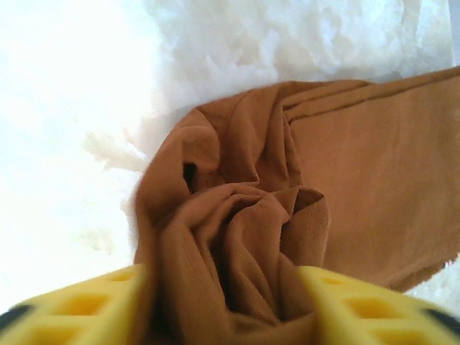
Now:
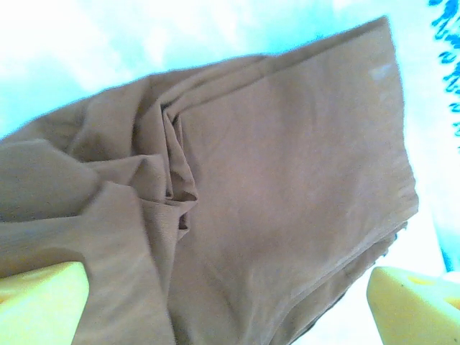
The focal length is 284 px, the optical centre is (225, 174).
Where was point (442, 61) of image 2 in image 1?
out of view
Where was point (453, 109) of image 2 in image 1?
out of view
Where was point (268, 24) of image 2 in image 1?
[360, 37]
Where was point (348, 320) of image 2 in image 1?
hidden
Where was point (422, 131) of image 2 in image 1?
out of view
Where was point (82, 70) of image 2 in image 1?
[213, 62]
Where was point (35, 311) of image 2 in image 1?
on the gripper
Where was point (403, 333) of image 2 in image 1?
on the gripper
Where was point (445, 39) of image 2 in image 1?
out of view
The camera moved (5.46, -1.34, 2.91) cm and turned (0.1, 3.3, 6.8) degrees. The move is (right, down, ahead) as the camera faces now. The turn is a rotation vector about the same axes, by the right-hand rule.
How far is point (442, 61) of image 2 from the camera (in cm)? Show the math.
Same point in image 1: out of view, so can't triangulate
Depth by eye: about 28.3 cm
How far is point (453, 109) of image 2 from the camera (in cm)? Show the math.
Same point in image 1: out of view, so can't triangulate
Depth by eye: about 30.8 cm
